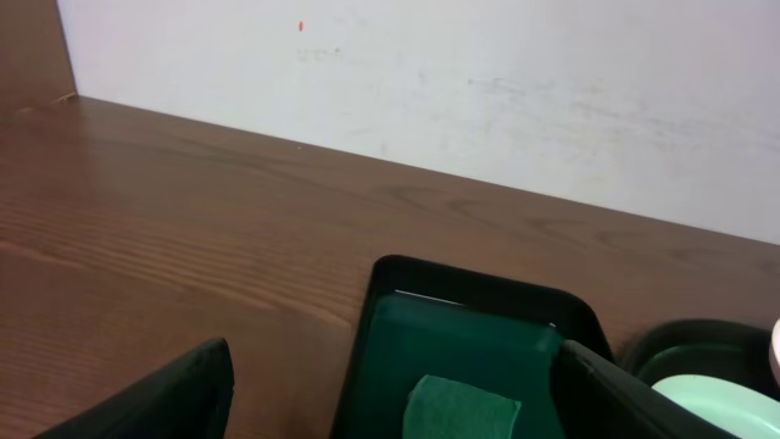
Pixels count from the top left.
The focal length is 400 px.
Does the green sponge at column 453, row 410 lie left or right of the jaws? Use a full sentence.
In the photo, the green sponge at column 453, row 410 is found to the right of the gripper.
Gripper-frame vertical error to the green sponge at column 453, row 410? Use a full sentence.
In the gripper frame, the vertical correction needed to align with the green sponge at column 453, row 410 is 135 millimetres down.
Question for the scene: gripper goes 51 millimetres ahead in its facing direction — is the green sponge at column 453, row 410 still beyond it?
yes
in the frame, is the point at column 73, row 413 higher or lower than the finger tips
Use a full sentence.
In the frame, the point at column 73, row 413 appears lower than the finger tips.
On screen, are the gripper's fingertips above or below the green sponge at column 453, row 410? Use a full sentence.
The gripper's fingertips appear above the green sponge at column 453, row 410 in the picture.
